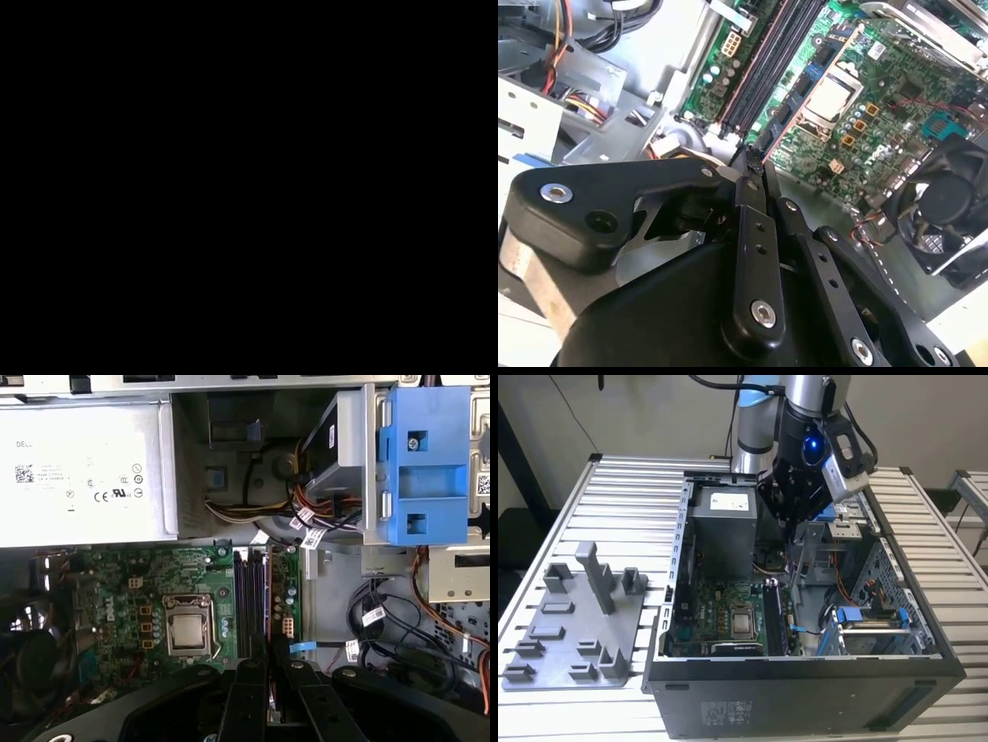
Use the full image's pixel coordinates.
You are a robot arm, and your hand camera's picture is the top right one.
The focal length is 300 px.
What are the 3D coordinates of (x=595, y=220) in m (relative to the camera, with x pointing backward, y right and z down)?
(-0.071, -0.035, 0.009)

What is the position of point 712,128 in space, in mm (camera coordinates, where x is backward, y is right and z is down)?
(-299, -29, -54)

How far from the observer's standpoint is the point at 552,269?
6.5 centimetres

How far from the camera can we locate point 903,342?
7.7 centimetres

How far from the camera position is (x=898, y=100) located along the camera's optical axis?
0.976ft

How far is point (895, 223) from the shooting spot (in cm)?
27.6

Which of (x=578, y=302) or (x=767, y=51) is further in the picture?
(x=767, y=51)

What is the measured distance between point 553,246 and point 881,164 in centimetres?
33.4

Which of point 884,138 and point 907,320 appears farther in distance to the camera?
point 884,138

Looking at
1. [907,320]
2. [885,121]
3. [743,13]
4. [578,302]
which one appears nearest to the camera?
[578,302]

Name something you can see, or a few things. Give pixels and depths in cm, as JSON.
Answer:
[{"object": "black fan", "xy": [950, 199], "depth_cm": 23.8}]

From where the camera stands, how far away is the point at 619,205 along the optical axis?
0.076 meters

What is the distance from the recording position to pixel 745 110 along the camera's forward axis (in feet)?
0.964

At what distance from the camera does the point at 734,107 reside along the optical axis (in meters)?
0.291

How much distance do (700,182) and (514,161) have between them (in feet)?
0.373

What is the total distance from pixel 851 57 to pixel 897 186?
154 mm

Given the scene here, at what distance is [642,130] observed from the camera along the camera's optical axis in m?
0.248

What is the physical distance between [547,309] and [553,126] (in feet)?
0.396
